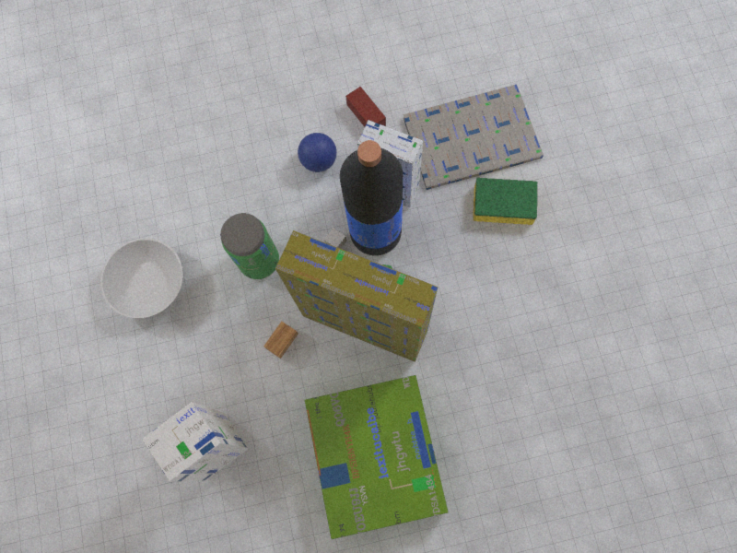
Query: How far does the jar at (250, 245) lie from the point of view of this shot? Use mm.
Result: 1057 millimetres
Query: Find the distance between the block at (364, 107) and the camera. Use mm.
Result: 1231 millimetres
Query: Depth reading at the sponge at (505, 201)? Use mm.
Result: 1174 millimetres
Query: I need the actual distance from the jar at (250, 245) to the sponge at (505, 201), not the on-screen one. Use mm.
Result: 426 millimetres
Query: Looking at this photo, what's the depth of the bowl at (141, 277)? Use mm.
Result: 1193 millimetres
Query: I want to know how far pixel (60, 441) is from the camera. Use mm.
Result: 1130 millimetres
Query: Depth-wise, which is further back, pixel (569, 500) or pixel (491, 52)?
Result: pixel (491, 52)
